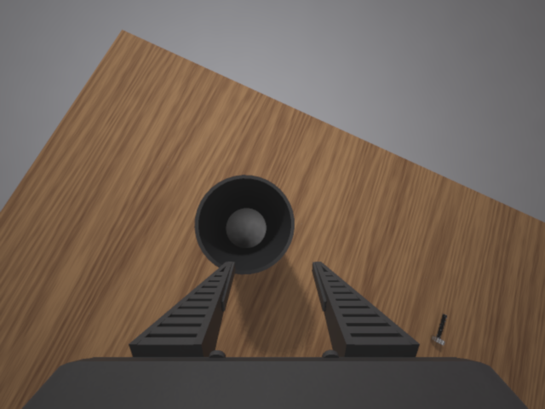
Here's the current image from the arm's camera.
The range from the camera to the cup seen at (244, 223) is 274 mm.
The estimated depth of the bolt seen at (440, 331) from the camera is 279 mm.
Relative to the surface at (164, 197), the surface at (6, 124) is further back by 822 mm.
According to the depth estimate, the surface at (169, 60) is 299 mm from the camera.
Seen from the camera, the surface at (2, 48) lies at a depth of 1146 mm.
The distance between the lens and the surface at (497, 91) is 1504 mm.
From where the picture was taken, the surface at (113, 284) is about 250 mm away.
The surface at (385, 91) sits 1393 mm from the camera.
